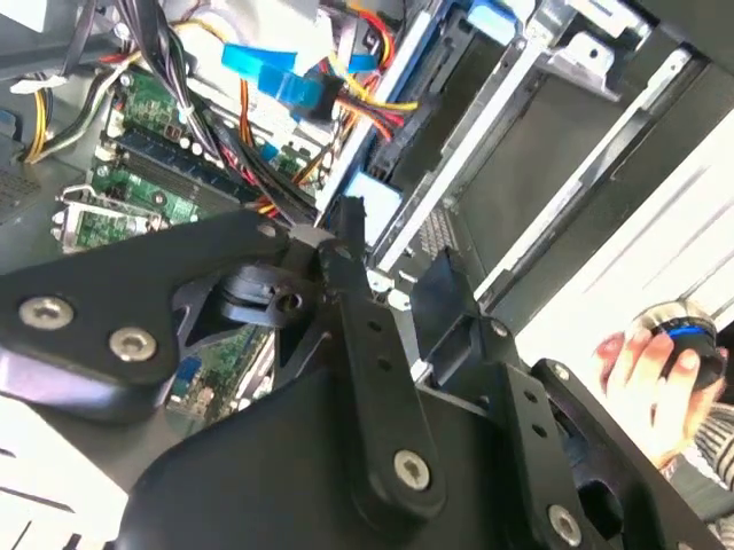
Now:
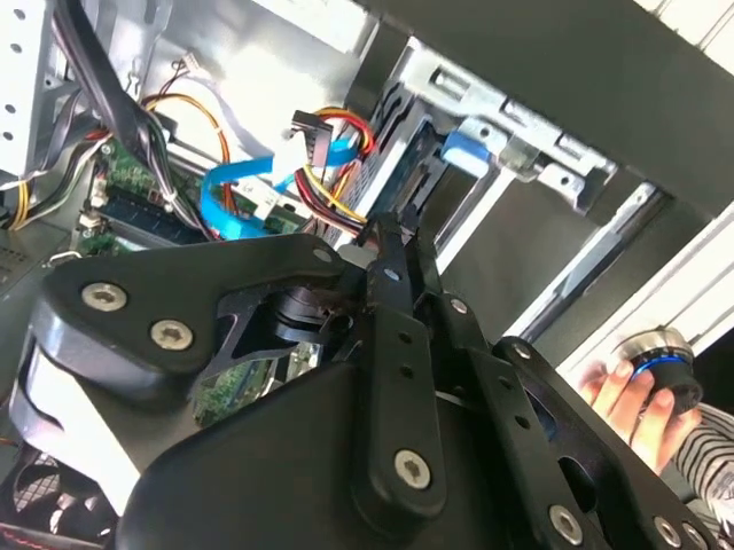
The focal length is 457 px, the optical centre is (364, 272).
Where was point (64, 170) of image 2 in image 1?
[83, 102]
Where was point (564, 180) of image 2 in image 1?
[593, 53]
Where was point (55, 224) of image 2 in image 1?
[70, 163]
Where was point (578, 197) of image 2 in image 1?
[607, 75]
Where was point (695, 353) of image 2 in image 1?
[717, 328]
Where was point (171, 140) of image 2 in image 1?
[191, 74]
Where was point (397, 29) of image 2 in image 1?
out of view
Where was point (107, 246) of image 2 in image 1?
[121, 185]
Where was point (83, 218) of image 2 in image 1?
[99, 150]
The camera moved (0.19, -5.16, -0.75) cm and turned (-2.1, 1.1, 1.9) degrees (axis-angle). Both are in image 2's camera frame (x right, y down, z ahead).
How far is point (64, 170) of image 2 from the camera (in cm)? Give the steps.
In image 1: (83, 102)
Lens distortion: small
Without the rotation = (83, 102) rotated by (2.1, -1.1, -1.9) degrees = (61, 90)
Parallax in y = 90 − 170 = -80 px
Pixels from centre = 90 − 272 = -182 px
Depth = (focal length × move down − pixels from centre × move ahead) / parallax = (457 × (-5.16) − (-182) × (-0.75)) / (-80) = (-2358.12 − 136.5) / (-80) = -2494.62 / (-80) = 31.2 cm
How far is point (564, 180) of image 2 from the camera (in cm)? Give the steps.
In image 1: (593, 53)
Lens distortion: small
Without the rotation = (593, 53) rotated by (2.1, -1.1, -1.9) degrees = (579, 27)
Parallax in y = 27 − 180 = -153 px
Pixels from centre = 27 − 272 = -245 px
Depth = (focal length × move down − pixels from centre × move ahead) / parallax = (457 × (-5.16) − (-245) × (-0.75)) / (-153) = (-2358.12 − 183.75) / (-153) = -2541.87 / (-153) = 16.6 cm
